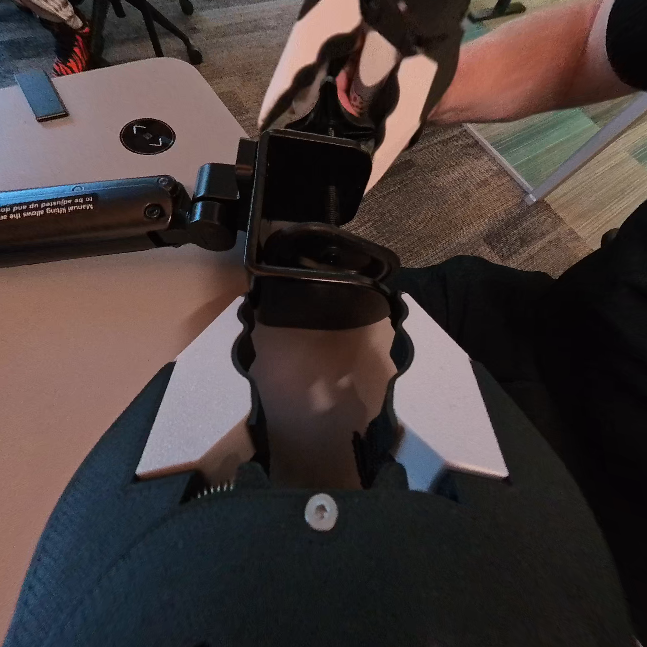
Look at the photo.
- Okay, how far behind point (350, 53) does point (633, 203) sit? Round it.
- 127 cm farther.
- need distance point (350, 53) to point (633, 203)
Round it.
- It comes to 214 cm.
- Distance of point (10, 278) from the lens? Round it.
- It's roughly 15 cm from the lens.
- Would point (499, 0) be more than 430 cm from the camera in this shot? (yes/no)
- No
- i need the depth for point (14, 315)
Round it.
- Close to 14 cm.
